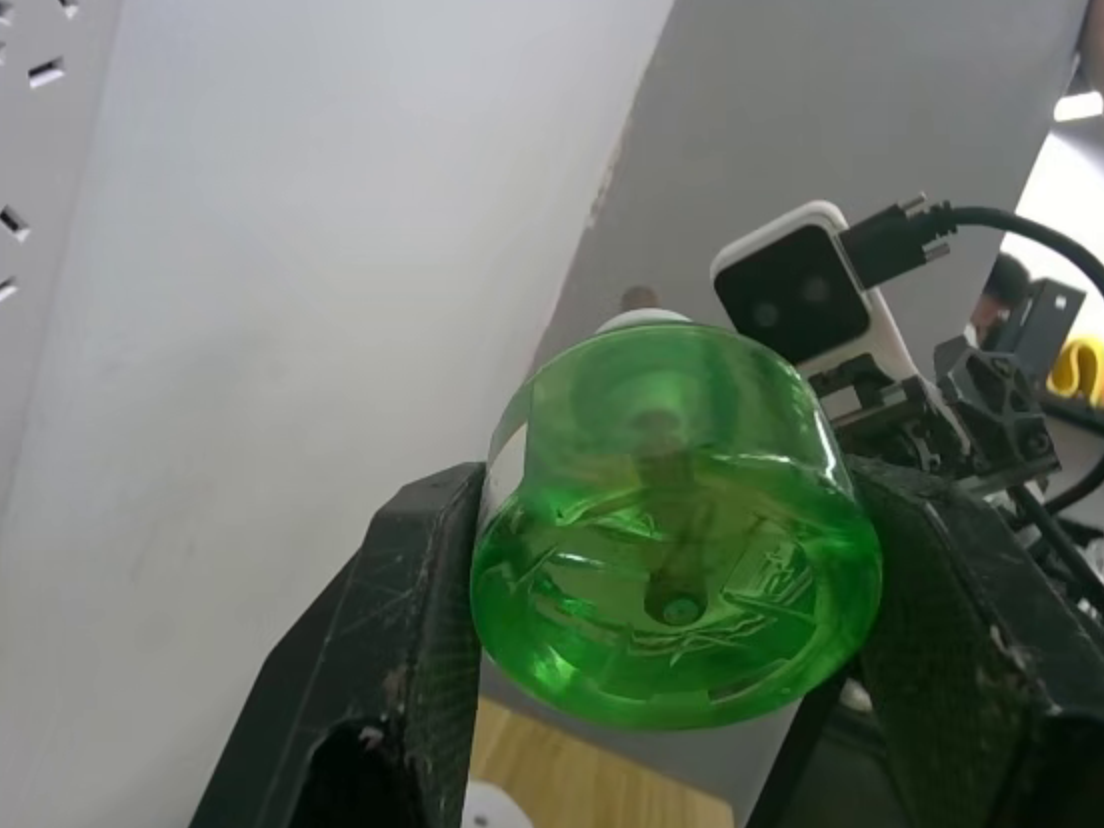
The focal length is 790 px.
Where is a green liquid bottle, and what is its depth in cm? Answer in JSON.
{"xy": [681, 567], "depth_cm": 8.3}
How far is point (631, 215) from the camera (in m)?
0.719
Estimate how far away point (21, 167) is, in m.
0.157
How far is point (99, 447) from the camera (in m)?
0.240
